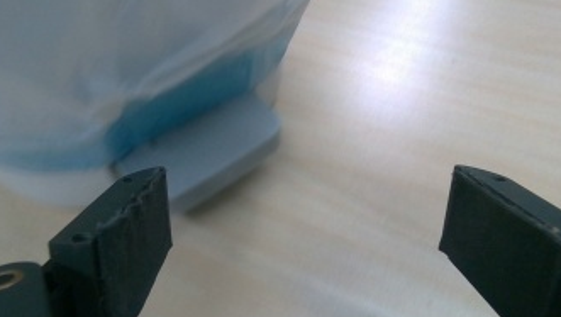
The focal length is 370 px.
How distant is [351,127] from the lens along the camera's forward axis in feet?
0.651

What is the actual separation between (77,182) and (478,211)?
15.3 cm

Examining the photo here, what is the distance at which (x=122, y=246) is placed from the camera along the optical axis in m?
0.066

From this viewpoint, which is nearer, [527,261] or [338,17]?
[527,261]

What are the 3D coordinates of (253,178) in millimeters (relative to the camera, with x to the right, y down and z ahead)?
(-13, 10, 178)

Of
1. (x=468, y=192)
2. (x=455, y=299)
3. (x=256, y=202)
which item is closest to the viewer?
(x=468, y=192)

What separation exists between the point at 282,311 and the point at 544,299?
0.094 metres

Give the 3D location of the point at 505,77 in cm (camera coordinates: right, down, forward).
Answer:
(13.7, -4.9, 22.5)

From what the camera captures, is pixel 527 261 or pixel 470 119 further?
pixel 470 119

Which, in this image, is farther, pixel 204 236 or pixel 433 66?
pixel 433 66

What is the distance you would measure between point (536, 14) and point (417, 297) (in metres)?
0.243

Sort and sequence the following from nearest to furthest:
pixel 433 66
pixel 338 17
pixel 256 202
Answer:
pixel 256 202 → pixel 433 66 → pixel 338 17

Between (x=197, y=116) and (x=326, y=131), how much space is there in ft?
0.225

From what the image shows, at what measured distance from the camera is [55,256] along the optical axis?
59 mm

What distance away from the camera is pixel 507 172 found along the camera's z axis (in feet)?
0.592

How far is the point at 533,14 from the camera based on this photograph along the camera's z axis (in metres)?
0.271

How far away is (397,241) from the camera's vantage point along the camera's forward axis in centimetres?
15.7

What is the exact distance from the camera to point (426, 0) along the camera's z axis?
11.15 inches

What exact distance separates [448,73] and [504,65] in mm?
38

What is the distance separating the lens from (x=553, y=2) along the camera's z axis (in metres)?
0.281

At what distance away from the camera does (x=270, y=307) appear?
0.460ft

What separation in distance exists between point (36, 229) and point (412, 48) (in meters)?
0.237

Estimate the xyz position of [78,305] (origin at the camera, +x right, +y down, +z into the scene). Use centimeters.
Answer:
(-3.4, 2.5, 6.0)
